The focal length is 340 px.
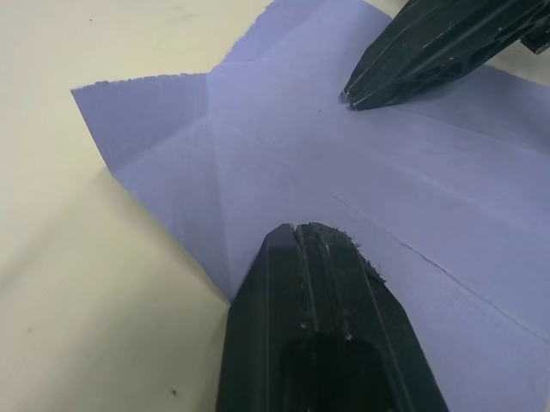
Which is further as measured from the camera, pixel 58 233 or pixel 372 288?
pixel 58 233

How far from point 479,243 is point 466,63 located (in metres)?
0.061

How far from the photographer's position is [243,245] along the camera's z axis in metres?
0.092

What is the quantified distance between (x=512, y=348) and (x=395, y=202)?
47 mm

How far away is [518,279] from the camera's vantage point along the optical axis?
87 mm

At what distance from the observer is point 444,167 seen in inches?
4.32

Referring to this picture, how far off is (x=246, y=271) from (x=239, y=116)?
0.193ft

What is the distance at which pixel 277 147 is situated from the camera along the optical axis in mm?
115

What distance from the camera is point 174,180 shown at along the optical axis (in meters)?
0.100

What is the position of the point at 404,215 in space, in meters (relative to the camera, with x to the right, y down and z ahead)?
(0.039, 0.003, 0.101)

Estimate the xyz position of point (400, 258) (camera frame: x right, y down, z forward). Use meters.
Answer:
(0.034, 0.015, 0.092)

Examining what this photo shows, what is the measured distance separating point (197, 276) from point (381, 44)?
0.095m

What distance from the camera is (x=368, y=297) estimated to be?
0.205ft

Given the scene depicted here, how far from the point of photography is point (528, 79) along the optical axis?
13.1 cm

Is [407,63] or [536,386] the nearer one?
[536,386]

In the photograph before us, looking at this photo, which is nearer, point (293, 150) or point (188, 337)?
point (188, 337)

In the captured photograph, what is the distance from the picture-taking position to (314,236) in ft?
0.252

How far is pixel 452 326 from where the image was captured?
0.265 feet

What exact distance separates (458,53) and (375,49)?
0.085 feet

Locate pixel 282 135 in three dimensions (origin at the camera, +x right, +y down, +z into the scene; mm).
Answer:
(2, -24, 118)

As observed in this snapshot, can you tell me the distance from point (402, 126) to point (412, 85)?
0.014 meters
